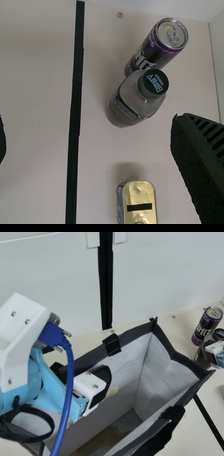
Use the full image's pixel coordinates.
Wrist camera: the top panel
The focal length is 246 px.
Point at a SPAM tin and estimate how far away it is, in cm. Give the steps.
Position in the image: (139, 215)
Edge pixels: (118, 216), (156, 213)
Size in pixels = √((156 - 118)² + (216 - 213)²) = 38 px
Actual size ≈ 6.2 cm
Depth = focal length · actual size / size in pixels = 246 · 6.2 / 38 = 40.1 cm
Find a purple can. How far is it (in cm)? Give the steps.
Position in the image: (158, 46)
Edge pixels: (143, 42), (169, 61)
Size in pixels = √((169 - 143)² + (61 - 42)²) = 32 px
Actual size ≈ 5.2 cm
Depth = focal length · actual size / size in pixels = 246 · 5.2 / 32 = 40.0 cm
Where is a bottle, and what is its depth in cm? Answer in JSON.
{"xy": [135, 99], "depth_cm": 34.7}
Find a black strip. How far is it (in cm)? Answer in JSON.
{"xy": [74, 118], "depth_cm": 45.4}
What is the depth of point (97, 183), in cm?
43.2
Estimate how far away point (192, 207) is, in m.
0.460
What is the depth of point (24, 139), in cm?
42.4
